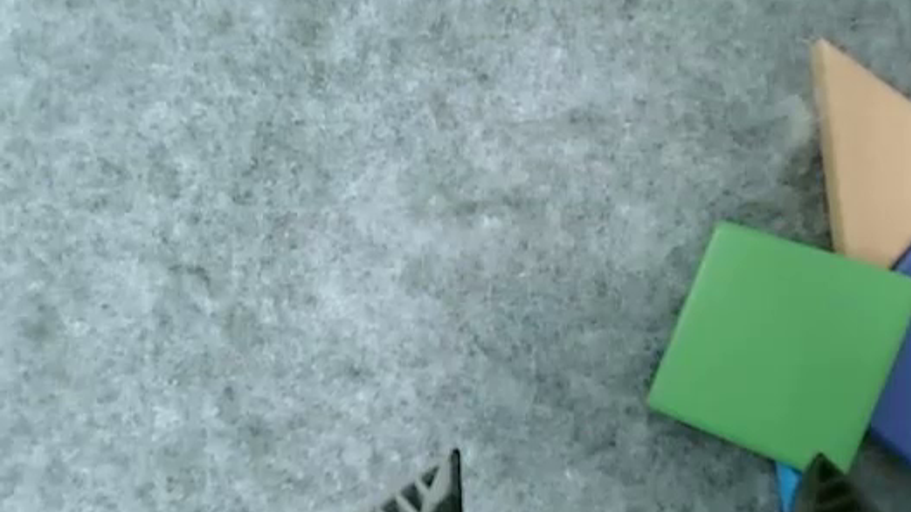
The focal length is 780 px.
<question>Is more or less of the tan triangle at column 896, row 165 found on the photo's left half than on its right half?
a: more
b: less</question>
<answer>b</answer>
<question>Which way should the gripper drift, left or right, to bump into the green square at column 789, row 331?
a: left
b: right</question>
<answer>b</answer>
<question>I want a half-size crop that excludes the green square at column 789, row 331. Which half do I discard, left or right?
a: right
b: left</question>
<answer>a</answer>
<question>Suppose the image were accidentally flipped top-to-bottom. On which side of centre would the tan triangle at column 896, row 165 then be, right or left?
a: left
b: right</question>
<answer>b</answer>
